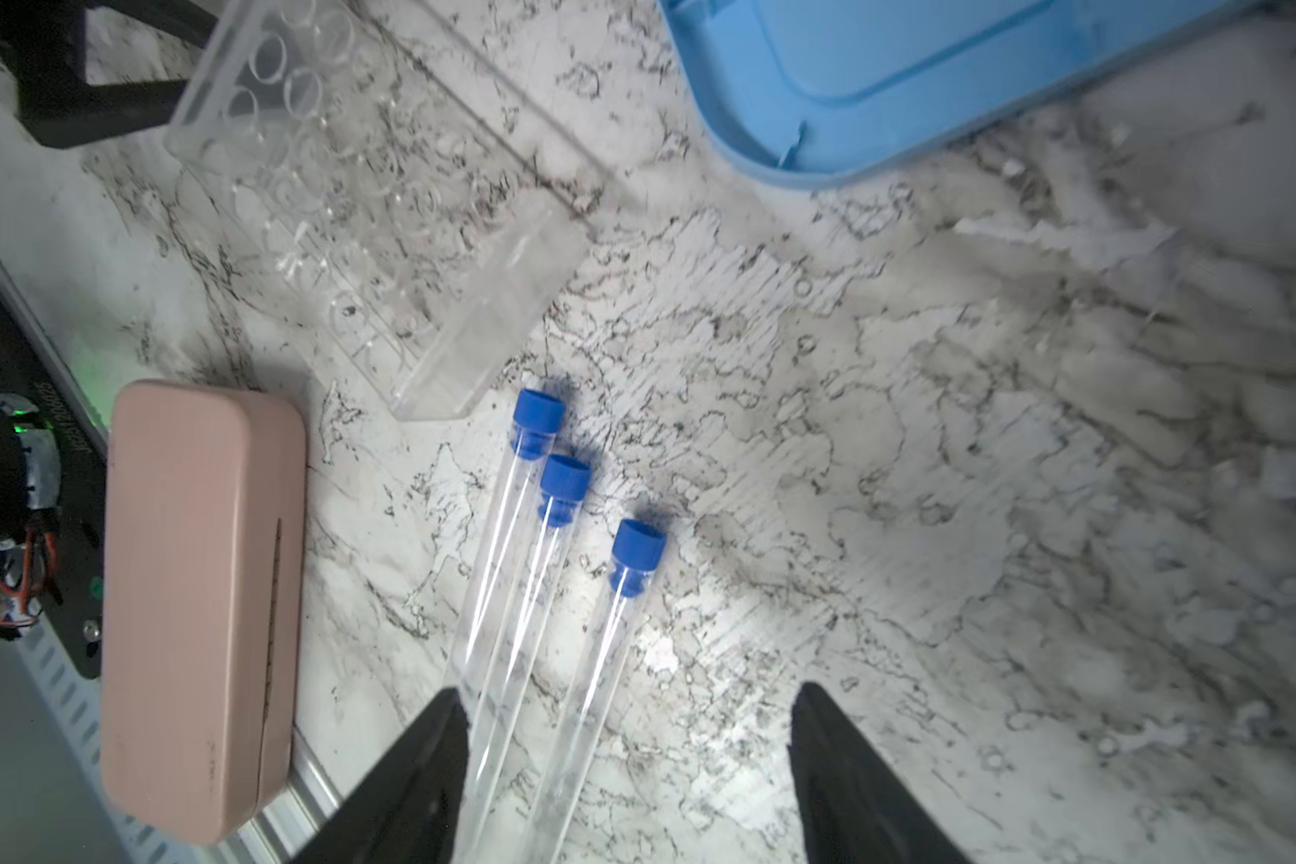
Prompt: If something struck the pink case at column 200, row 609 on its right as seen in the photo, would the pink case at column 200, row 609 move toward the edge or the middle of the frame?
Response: The edge.

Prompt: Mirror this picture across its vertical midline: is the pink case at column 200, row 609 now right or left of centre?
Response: Right.

